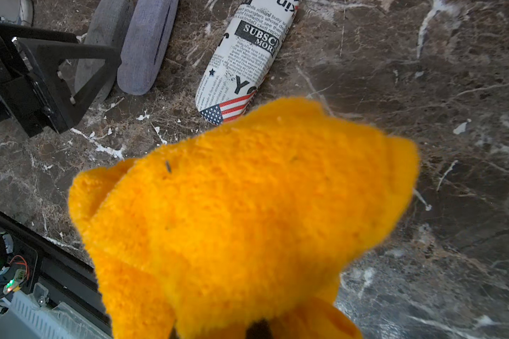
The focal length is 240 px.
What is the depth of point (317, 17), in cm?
26.1
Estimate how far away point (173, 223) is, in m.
0.067
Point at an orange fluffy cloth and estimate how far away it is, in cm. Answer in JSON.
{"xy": [225, 227], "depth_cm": 6.2}
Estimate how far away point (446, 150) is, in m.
0.202
